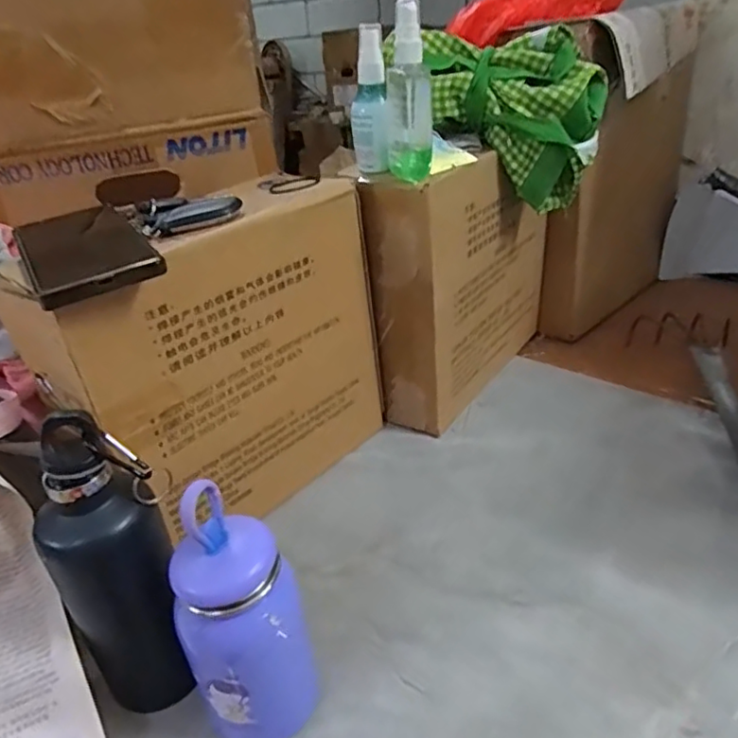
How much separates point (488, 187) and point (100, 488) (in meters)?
0.452

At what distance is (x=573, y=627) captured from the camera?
442mm

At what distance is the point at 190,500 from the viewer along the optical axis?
12.46 inches

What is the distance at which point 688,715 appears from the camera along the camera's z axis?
386 millimetres

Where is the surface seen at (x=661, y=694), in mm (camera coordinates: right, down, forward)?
(195, 217, 398)

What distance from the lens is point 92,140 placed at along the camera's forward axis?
25.06 inches

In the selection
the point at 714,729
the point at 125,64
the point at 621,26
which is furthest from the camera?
the point at 621,26

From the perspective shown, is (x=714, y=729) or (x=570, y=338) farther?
(x=570, y=338)

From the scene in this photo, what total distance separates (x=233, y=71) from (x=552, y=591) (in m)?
0.605

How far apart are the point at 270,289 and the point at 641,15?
57.4cm

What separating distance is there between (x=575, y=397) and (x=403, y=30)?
426 millimetres

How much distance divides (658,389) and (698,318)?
0.405 ft

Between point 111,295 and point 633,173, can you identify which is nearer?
point 111,295

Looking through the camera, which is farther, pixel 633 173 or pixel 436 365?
pixel 633 173

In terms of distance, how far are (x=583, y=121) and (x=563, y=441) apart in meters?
0.318

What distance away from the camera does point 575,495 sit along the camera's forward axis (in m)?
0.550

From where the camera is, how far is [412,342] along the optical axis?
2.006ft

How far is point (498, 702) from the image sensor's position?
402 mm

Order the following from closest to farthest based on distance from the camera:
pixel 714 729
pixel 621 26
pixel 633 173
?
pixel 714 729 < pixel 621 26 < pixel 633 173

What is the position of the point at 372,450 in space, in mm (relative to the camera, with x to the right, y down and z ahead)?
(4, 88, 641)

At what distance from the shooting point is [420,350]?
2.004 feet

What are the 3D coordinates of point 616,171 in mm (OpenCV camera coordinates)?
(322, -256, 776)

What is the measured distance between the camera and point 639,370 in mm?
779
